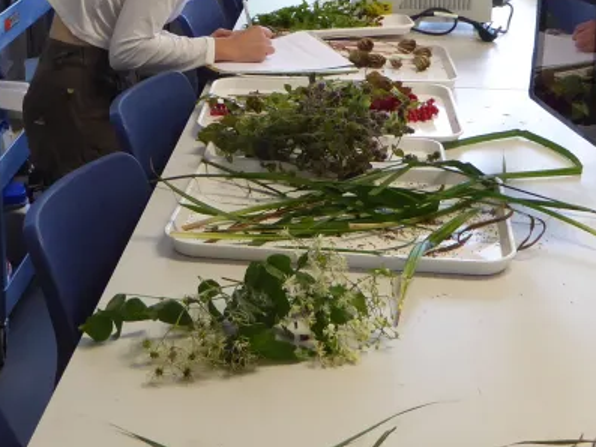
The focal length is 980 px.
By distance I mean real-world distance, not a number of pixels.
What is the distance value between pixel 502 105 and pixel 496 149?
32 centimetres

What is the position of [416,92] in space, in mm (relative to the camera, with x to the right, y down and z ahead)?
(279, -310, 2318)

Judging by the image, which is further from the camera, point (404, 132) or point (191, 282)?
point (404, 132)

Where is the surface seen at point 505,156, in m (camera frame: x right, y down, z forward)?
(0.42, -0.13, 1.99)

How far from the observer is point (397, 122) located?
1906 mm

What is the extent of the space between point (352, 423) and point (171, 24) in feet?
6.72

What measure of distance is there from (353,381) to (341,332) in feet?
0.24

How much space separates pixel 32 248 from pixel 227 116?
610 mm

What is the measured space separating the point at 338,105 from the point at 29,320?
1499mm

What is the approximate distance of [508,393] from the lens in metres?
1.19

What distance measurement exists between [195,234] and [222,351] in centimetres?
36

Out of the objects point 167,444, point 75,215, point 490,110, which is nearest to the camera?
point 167,444

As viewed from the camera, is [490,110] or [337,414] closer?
[337,414]

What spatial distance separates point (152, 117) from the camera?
214 cm

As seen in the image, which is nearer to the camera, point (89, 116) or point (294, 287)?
point (294, 287)

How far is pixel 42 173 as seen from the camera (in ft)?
8.24

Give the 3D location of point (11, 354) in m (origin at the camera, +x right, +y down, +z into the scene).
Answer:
(-0.80, 0.37, 2.71)

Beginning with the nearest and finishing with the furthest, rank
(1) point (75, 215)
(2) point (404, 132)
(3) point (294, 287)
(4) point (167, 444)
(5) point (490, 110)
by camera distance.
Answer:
(4) point (167, 444), (3) point (294, 287), (1) point (75, 215), (2) point (404, 132), (5) point (490, 110)

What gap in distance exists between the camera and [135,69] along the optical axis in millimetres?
2384

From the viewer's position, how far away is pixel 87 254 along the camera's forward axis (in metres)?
1.59

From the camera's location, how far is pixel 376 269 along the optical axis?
1.46m

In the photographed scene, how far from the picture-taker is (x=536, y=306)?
141cm

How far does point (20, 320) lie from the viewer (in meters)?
2.91
